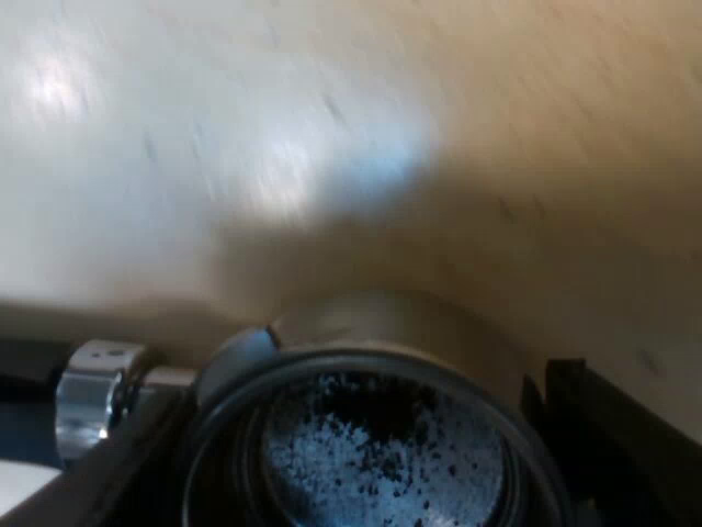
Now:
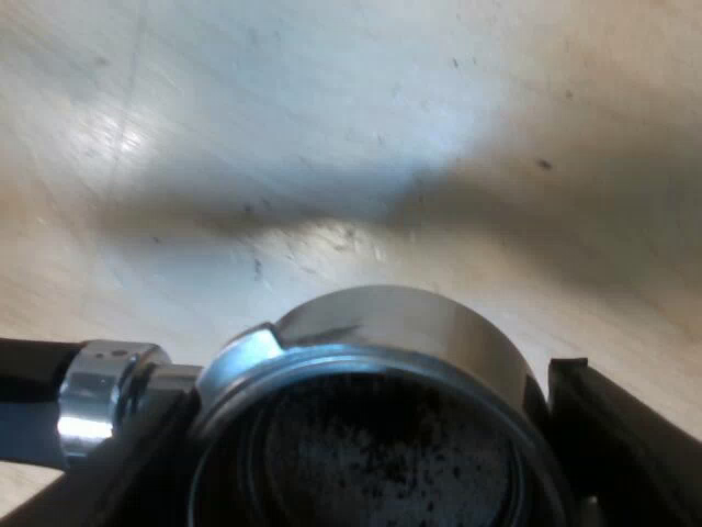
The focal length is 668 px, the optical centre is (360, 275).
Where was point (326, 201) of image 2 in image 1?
hidden
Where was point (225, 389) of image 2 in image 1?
moved
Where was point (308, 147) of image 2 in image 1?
hidden
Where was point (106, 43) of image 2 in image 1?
out of view
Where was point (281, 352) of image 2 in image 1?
moved
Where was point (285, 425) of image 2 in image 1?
moved
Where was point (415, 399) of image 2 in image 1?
moved
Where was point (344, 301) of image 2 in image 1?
moved
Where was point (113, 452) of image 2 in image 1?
on the gripper
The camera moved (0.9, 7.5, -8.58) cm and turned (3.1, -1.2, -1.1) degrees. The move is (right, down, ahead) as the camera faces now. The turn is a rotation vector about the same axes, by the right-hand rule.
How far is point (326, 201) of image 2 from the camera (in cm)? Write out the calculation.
In image 1: hidden, so can't triangulate
Estimated depth: about 23.1 cm
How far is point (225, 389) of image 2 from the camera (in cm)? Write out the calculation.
In image 1: it moved, so can't triangulate
Estimated depth: about 9.7 cm
